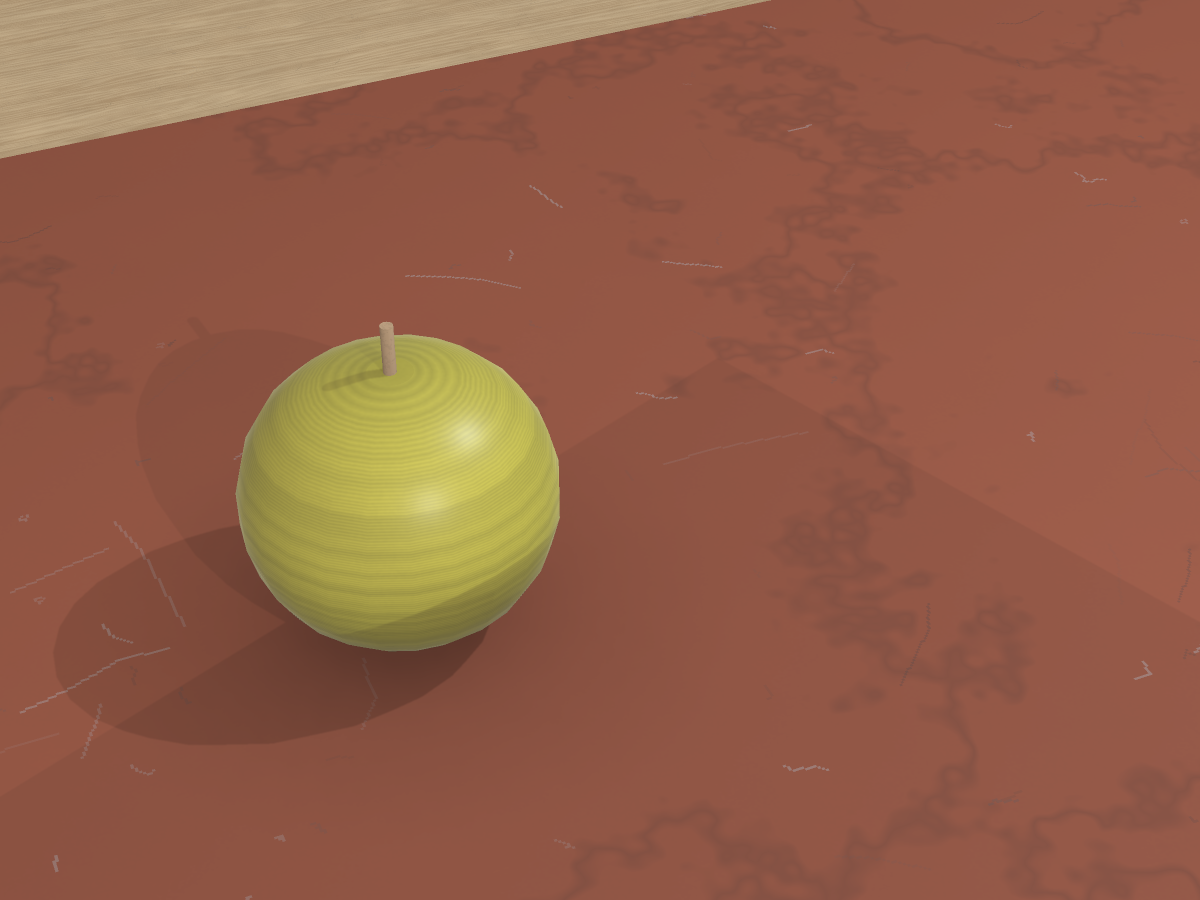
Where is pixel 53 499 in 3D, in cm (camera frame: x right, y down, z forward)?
(-11.4, 1.0, 46.3)

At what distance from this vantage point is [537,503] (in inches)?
15.93

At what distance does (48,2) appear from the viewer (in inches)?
101.50

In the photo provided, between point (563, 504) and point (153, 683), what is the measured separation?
0.09 meters

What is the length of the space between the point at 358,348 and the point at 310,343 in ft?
0.33

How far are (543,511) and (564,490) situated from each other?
58 millimetres

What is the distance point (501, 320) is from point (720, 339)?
0.05m

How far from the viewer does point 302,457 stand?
1.293 ft

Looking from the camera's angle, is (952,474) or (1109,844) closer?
(1109,844)

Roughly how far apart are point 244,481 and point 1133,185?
0.26m

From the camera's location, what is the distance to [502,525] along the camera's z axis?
0.40 meters

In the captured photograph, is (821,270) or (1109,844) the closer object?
(1109,844)

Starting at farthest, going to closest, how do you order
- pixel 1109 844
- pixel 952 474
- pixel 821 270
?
1. pixel 821 270
2. pixel 952 474
3. pixel 1109 844

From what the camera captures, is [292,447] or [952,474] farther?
[952,474]

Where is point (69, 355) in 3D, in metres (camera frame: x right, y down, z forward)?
(-0.121, -0.022, 0.504)

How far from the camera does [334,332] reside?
0.51 m

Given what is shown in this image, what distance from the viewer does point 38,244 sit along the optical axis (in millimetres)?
542

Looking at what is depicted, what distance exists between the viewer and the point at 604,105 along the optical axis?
59.4 centimetres

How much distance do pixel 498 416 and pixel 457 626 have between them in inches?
1.54

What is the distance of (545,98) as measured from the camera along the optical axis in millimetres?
598

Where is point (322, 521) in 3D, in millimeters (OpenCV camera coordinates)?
(-49, 13, 391)

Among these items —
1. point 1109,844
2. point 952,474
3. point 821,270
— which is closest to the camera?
point 1109,844

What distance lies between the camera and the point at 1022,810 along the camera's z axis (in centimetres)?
39.1
